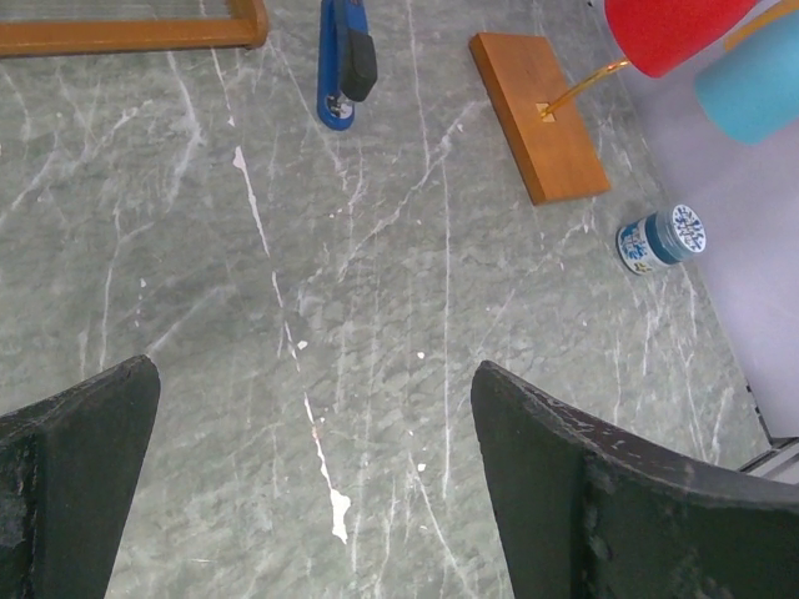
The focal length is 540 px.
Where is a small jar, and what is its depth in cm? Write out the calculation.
Pixel: (661, 240)
Edge pixels: (652, 215), (671, 265)
Apparent size = sqrt((671 - 652)^2 + (265 - 215)^2) = 53 px
Physical size: about 6.1 cm
Depth = focal length * physical size / apparent size = 540 * 6.1 / 53 = 62.2 cm
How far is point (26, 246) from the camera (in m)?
0.361
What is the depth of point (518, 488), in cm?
11.0
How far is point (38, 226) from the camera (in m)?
0.368
